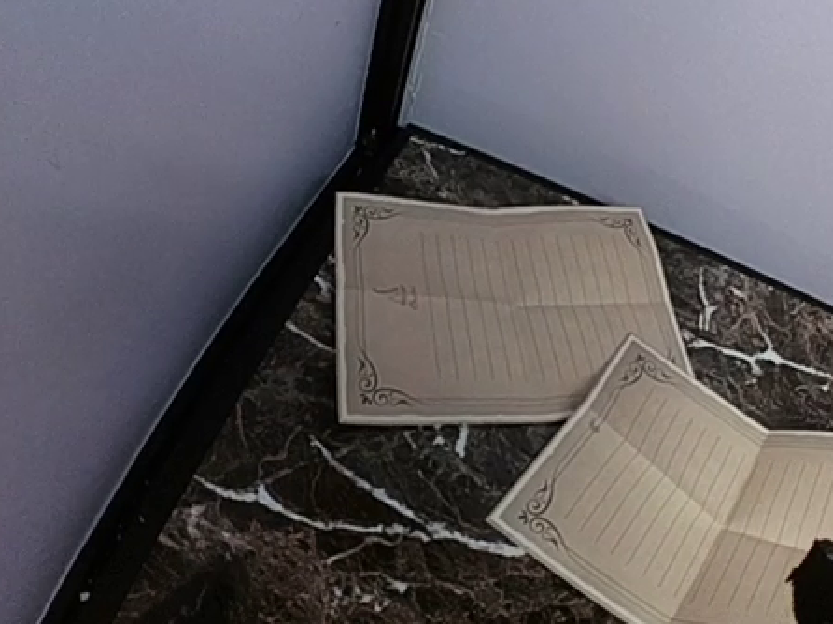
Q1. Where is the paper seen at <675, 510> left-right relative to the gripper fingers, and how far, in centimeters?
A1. Roughly 10.1 centimeters to the right for the paper seen at <675, 510>.

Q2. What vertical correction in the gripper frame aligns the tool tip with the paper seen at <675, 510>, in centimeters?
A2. The up/down move of the end effector in its own frame that lines it up with the paper seen at <675, 510> is 22.1 centimeters down.

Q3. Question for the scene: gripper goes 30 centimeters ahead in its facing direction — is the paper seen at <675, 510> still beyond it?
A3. nope

